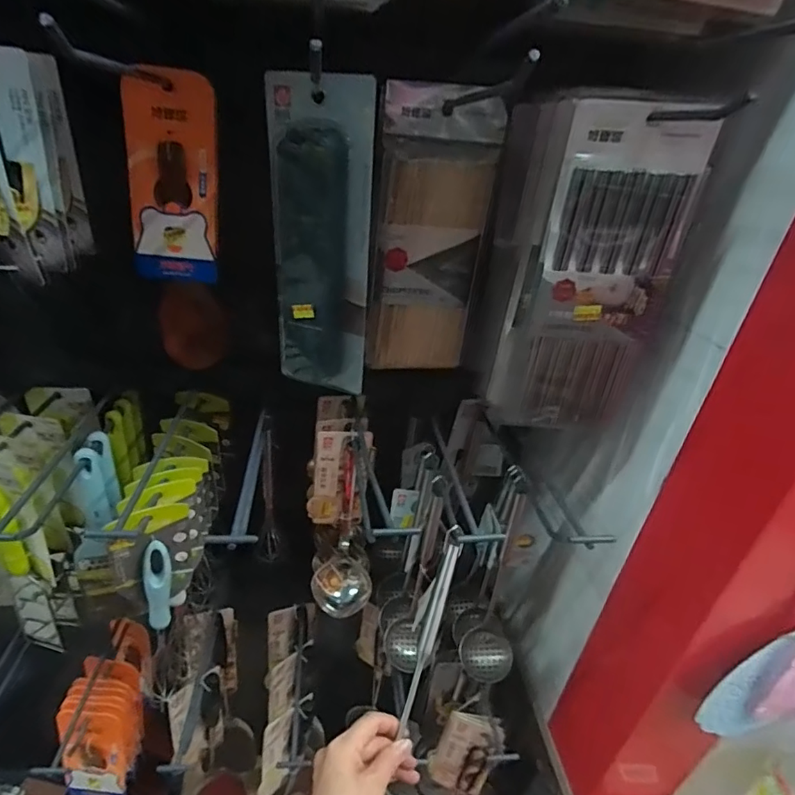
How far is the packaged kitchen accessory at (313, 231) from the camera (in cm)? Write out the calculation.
Edges: (323, 73), (323, 387)
Real span ≈ 29.3 cm
Apparent span = 387 - 73 = 314 px
Focal length ≈ 520 px
Distance = focal length · real span / apparent span = 520 · 29.3 / 314 = 48.5 cm
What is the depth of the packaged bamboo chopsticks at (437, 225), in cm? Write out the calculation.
Edges: (447, 83), (428, 368)
Real span ≈ 27.7 cm
Apparent span = √((447 - 428)² + (368 - 83)²) = 286 px
Distance = focal length · real span / apparent span = 520 · 27.7 / 286 = 50.4 cm
